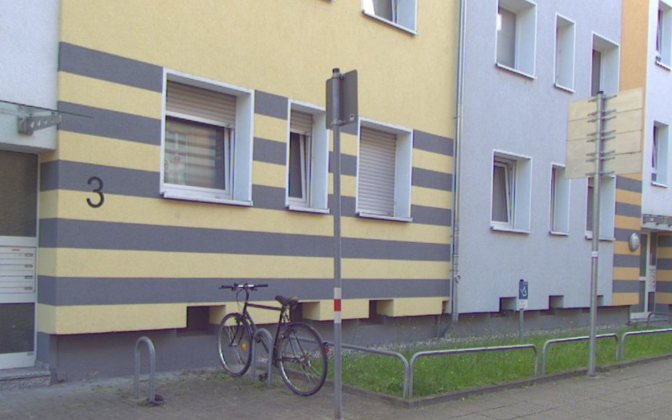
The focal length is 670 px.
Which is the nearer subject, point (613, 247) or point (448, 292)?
point (448, 292)

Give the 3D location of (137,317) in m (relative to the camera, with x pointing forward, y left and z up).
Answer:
(6.89, 2.13, -1.10)

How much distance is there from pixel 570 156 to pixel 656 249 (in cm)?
995

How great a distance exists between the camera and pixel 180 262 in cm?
734

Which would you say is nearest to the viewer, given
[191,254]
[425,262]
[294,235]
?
[191,254]

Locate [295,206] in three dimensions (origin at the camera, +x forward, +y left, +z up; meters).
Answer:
(8.60, 0.54, 0.04)

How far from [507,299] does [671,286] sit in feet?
23.3

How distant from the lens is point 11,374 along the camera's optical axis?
5.94 m

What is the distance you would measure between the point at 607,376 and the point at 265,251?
14.9 feet

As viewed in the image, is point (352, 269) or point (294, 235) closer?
point (294, 235)

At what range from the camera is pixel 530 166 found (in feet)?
42.6

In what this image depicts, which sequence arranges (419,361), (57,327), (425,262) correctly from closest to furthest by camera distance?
1. (57,327)
2. (419,361)
3. (425,262)

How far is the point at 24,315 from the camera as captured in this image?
6510 millimetres

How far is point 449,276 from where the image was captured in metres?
11.1

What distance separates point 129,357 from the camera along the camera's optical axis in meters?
6.82

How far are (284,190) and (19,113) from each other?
338cm

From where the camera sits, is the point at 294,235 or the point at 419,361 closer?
the point at 419,361

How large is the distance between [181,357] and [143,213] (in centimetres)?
169

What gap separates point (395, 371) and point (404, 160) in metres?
4.19

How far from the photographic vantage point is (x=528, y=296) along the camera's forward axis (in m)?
11.8

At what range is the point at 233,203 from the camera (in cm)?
789

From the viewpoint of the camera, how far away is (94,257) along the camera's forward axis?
6.56 m

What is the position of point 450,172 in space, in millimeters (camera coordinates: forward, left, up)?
(11164, -1818, 568)
